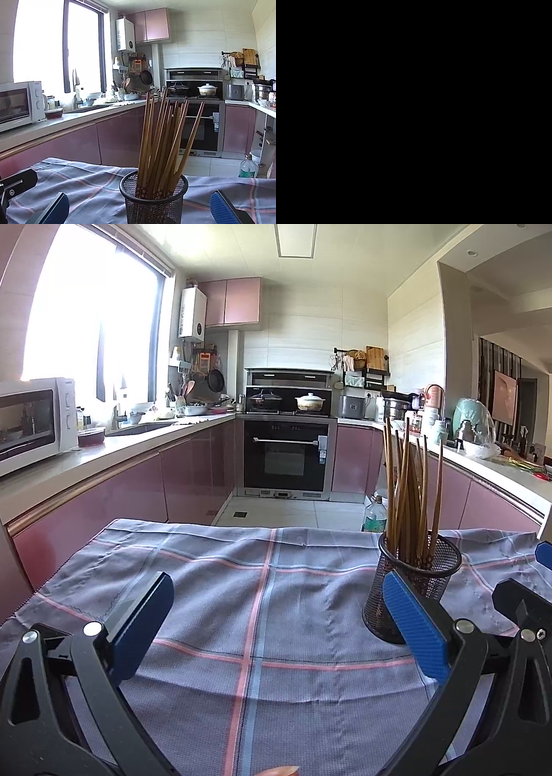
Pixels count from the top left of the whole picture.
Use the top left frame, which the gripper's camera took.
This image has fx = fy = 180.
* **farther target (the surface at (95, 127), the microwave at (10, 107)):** The surface at (95, 127).
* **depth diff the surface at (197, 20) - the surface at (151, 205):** 2.32 metres.
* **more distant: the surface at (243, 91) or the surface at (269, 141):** The surface at (243, 91).
